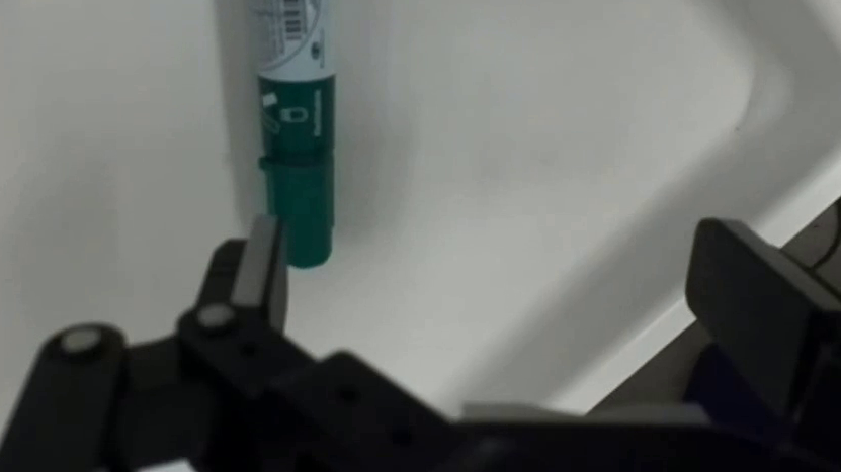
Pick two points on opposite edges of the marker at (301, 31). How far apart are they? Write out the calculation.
Real size ≈ 2.0 cm
Edges: (251, 31), (330, 31)
Size in the image = 330 − 251 = 79 px
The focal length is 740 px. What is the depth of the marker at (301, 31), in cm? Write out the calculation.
Distance from the camera = focal length × real size ÷ size in the image = 740 × 2.0 ÷ 79 = 18.7 cm
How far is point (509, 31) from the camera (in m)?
0.206
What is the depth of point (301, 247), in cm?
20.1
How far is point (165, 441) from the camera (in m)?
0.115
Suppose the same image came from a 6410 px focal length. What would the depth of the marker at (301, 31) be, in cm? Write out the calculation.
Distance from the camera = focal length × real size ÷ size in the image = 6410 × 2.0 ÷ 79 = 162.3 cm
